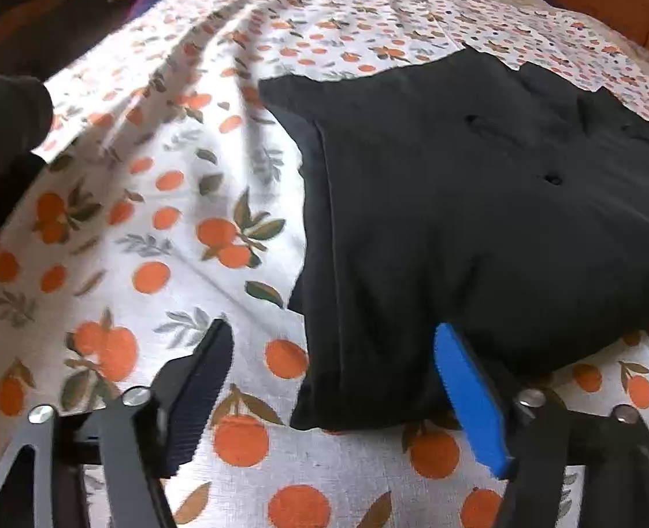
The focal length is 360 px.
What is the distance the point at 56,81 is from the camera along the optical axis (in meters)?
0.390

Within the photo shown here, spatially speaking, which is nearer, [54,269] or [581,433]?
[581,433]

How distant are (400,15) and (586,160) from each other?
0.510 metres

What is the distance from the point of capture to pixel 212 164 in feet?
0.803

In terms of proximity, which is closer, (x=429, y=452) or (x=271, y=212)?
(x=429, y=452)

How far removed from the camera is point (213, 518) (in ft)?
0.324

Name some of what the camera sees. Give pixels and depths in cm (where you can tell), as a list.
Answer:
- black garment (499, 205)
- bed (220, 205): 22.2 cm

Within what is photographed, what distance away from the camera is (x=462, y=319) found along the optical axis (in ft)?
0.407

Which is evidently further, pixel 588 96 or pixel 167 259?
pixel 588 96

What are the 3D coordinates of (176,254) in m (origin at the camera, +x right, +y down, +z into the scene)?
(-0.085, -0.005, 0.192)

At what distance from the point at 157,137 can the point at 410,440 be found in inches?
11.22

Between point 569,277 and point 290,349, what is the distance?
0.128 m

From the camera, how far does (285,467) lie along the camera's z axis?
117 mm

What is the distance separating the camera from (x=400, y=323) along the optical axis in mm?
120

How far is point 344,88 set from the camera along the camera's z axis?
11.03 inches

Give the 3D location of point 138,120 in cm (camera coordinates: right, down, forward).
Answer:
(-16.8, -12.5, 26.9)

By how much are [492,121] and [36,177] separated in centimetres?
35.7

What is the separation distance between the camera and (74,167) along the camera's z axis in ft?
0.735
